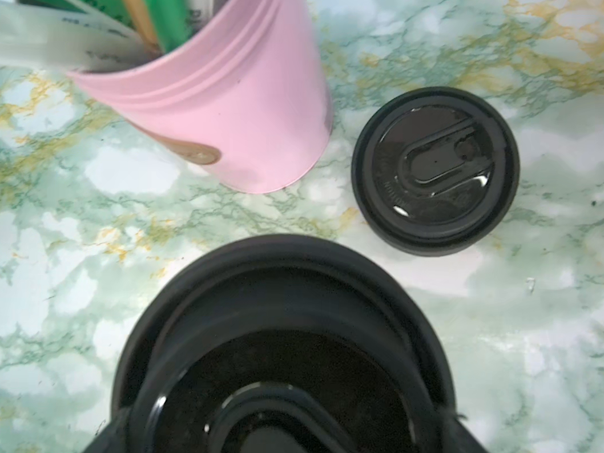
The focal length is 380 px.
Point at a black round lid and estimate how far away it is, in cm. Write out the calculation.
Pixel: (436, 150)
Edges: (394, 99), (477, 240)
Size in pixels = sqrt((477 - 394)**2 + (240 - 99)**2) = 164 px
True size ~ 8.4 cm
Distance from the camera = focal length * true size / size in pixels = 380 * 8.4 / 164 = 19.5 cm
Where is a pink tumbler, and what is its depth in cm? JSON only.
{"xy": [230, 100], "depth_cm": 15.6}
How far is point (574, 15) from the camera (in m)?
0.240
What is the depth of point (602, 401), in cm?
20.2
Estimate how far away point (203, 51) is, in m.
0.128
